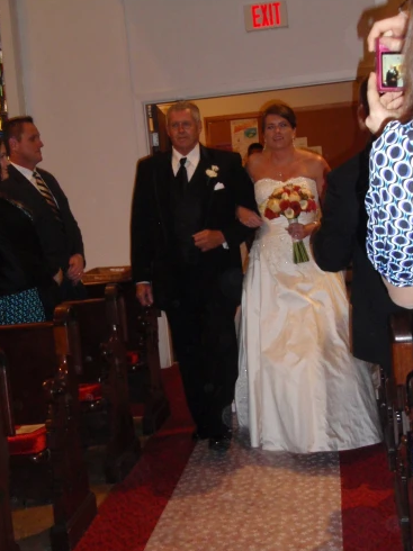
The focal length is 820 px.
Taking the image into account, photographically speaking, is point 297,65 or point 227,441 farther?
point 297,65

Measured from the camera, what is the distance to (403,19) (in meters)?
1.47

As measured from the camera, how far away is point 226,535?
12.2 ft

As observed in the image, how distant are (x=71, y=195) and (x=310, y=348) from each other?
3.59m

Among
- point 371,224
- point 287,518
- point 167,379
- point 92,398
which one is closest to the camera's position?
point 371,224

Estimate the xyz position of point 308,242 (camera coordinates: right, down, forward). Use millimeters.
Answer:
(629, -205, 5105)

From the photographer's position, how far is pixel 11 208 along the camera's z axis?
4.39m

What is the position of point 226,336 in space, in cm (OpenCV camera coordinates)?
(12, 36, 491)

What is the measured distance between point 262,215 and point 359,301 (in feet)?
7.18

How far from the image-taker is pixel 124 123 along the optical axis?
24.6 ft

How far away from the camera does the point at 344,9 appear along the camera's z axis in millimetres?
7123

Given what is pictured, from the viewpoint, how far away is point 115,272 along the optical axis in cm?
633

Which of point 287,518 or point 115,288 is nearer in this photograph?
point 287,518

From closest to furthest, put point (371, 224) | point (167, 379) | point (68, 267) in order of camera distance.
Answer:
point (371, 224)
point (68, 267)
point (167, 379)

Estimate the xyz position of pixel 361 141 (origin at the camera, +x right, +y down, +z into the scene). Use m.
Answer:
(1.68, -1.46, 8.98)

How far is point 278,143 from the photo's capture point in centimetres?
525

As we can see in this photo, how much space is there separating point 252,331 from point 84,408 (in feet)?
3.77

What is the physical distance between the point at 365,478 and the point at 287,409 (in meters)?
0.61

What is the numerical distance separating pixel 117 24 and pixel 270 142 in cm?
280

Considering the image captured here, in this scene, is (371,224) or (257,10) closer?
(371,224)

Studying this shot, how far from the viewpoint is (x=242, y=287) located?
5050 mm

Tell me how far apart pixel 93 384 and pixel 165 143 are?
3544 mm

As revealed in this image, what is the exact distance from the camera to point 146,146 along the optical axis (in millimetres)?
7511
